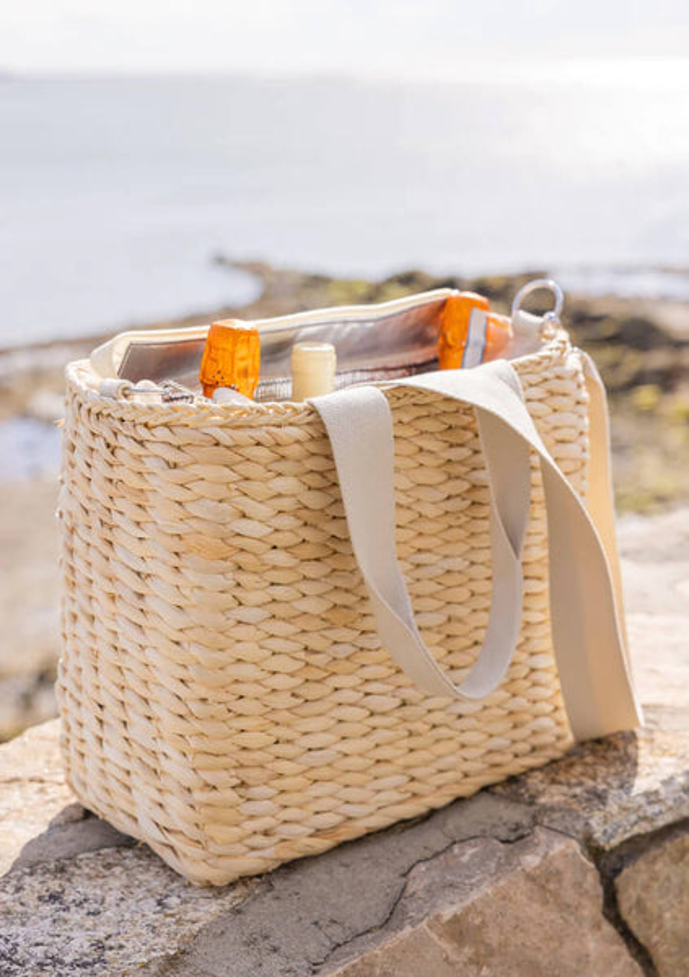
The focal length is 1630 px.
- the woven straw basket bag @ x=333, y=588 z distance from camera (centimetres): 105.0
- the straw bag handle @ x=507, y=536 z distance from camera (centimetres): 109.5
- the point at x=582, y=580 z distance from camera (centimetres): 116.4
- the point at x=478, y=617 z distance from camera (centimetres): 113.2
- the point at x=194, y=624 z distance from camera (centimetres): 101.2
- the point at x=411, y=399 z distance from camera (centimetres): 105.8
